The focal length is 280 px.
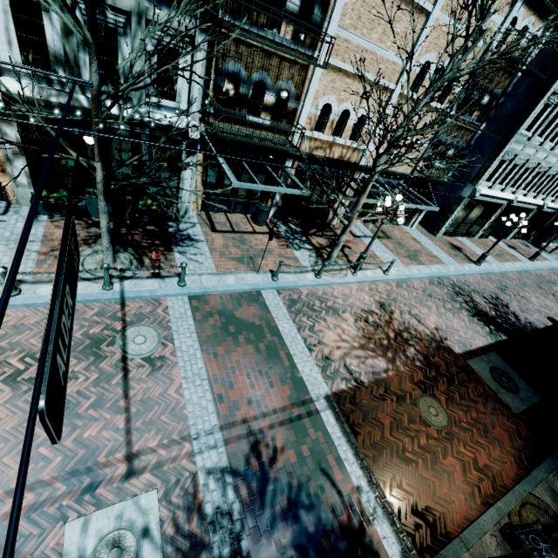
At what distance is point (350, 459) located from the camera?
6.51 m

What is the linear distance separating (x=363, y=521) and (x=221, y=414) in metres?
3.60

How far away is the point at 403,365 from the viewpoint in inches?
367

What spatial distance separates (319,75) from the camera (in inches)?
404

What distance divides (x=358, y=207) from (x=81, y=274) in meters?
9.25

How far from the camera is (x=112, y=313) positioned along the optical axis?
751 centimetres

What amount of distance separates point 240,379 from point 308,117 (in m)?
10.3

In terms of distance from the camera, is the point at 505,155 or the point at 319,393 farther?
the point at 505,155

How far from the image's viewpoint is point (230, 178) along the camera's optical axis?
29.2ft

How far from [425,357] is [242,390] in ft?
22.3

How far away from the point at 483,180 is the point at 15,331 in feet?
75.1

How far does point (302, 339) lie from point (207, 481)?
14.9 ft

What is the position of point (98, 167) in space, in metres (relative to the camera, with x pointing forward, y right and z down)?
(6.64, -4.29, -2.65)

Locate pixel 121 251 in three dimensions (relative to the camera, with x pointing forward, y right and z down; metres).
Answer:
(9.12, -5.15, -0.90)

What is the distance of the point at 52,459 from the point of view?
16.3ft

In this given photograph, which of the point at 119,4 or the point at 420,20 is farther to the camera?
the point at 420,20

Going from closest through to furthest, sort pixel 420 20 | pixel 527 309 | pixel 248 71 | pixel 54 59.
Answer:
pixel 54 59
pixel 248 71
pixel 420 20
pixel 527 309

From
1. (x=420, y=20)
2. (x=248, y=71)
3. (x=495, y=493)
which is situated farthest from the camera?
(x=420, y=20)

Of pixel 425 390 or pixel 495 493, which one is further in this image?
pixel 425 390

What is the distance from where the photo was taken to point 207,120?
10.0m

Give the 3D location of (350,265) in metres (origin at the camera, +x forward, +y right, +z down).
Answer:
(12.98, 3.30, -0.63)

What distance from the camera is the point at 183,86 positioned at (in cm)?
898

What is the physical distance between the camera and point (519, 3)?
11.3 meters
